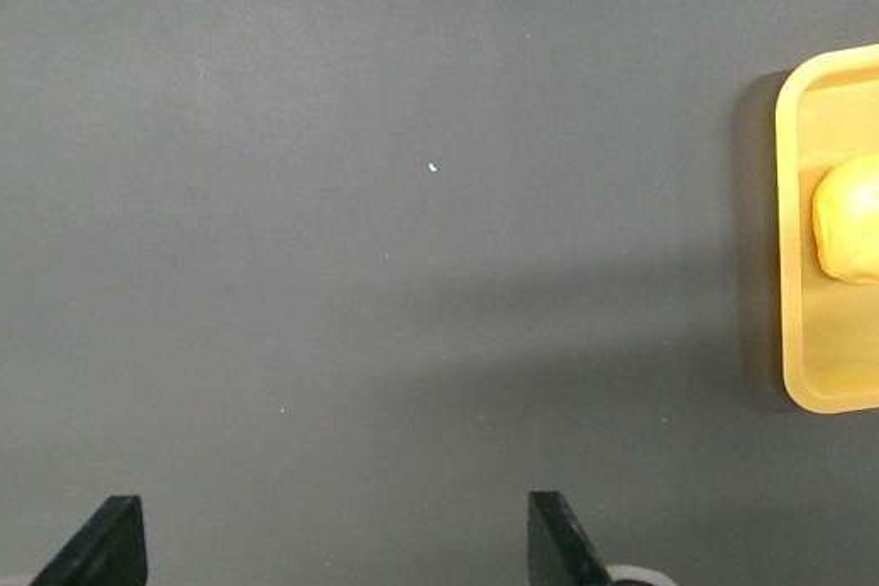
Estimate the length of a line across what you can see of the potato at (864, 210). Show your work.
Physical span ≈ 9.0 cm
Edges: (864, 154), (864, 283)
Span in pixels = 283 - 154 = 129 px
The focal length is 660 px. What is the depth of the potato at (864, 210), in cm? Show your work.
Depth = focal length · physical span / span in pixels = 660 · 9.0 / 129 = 46.0 cm
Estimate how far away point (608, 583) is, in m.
0.113
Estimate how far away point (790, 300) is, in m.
0.480
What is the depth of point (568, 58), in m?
0.468
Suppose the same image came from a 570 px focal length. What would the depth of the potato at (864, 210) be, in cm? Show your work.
Depth = focal length · physical span / span in pixels = 570 · 9.0 / 129 = 39.8 cm
